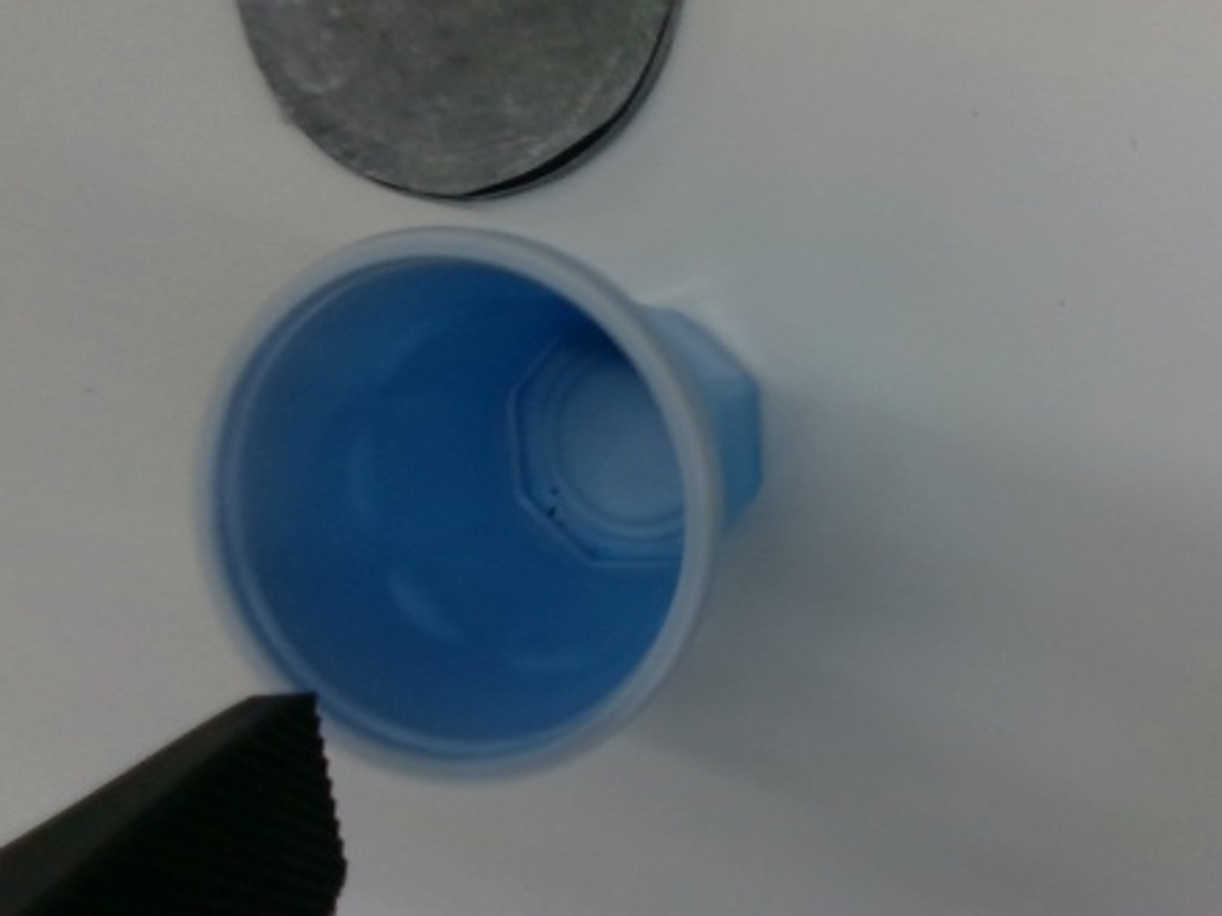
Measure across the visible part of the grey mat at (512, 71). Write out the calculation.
True size ≈ 7.8 cm
Endpoints: (260, 71), (657, 71)
Size in pixels = 657 − 260 = 397 px
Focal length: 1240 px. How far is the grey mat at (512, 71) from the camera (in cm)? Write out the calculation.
Distance from the camera = focal length × true size ÷ size in pixels = 1240 × 7.8 ÷ 397 = 24.4 cm
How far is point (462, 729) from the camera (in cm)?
19.6
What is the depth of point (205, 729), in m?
0.11
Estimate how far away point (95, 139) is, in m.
0.25
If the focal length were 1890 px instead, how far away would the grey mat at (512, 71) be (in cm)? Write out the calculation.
Distance from the camera = focal length × true size ÷ size in pixels = 1890 × 7.8 ÷ 397 = 37.1 cm
